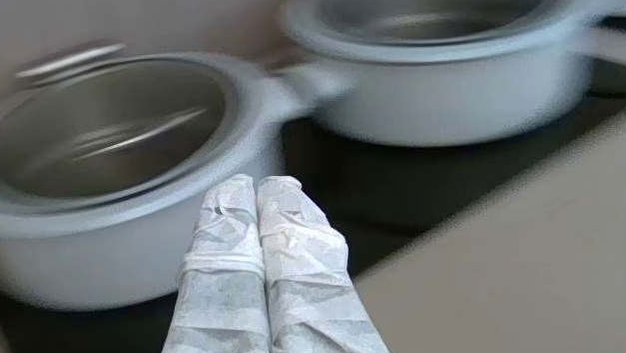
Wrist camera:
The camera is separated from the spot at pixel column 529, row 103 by 75.6 centimeters.
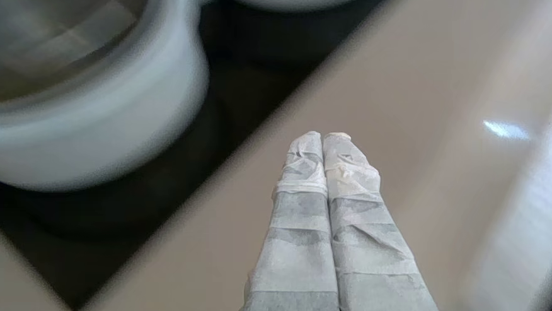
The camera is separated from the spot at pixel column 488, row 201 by 43.9 centimeters.
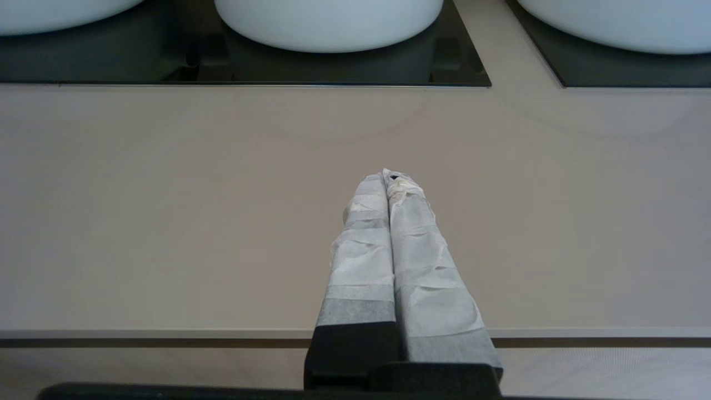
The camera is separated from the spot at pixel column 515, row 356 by 21.9 centimeters.
